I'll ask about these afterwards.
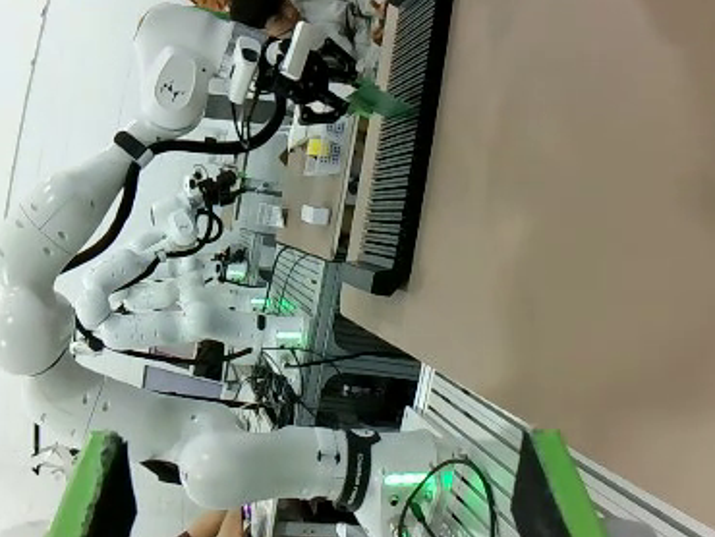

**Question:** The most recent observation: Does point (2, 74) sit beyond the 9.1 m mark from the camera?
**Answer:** No.

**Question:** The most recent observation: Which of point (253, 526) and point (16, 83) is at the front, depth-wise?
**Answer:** Point (253, 526).

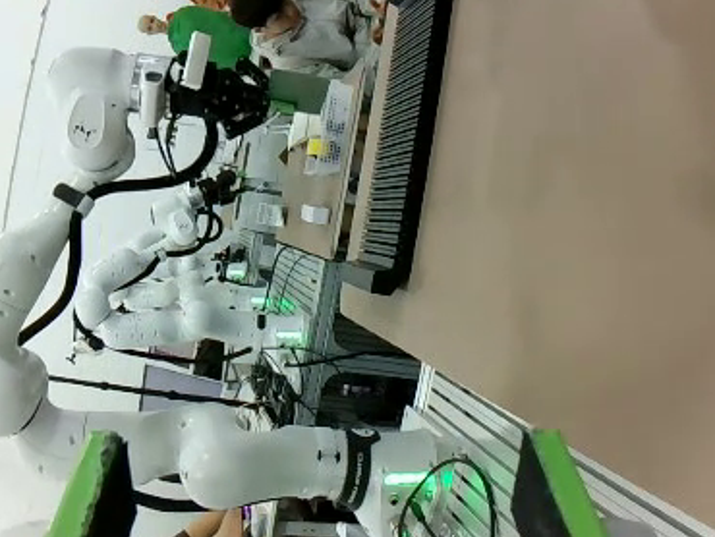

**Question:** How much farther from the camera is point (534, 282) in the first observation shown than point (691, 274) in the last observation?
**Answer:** 0.20 m.

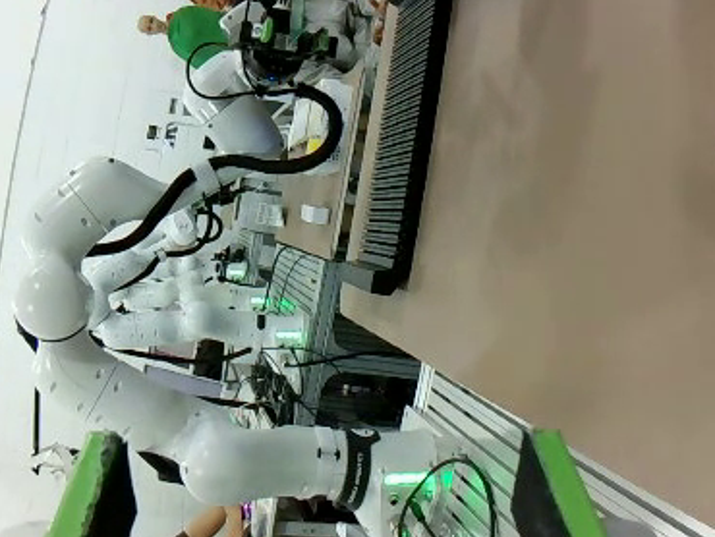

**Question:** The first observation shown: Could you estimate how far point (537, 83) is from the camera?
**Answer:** Approximately 0.65 m.

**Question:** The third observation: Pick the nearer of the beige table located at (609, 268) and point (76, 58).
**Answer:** The beige table located at (609, 268).

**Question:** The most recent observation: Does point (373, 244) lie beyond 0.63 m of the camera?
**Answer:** Yes.

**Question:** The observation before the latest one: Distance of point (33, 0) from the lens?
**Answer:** Approximately 4.94 m.

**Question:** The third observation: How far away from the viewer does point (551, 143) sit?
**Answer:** Approximately 0.61 m.

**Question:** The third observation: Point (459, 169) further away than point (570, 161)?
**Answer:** Yes.

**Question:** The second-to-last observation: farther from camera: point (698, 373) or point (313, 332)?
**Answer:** Point (313, 332).

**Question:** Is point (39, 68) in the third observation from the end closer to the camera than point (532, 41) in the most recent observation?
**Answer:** No.

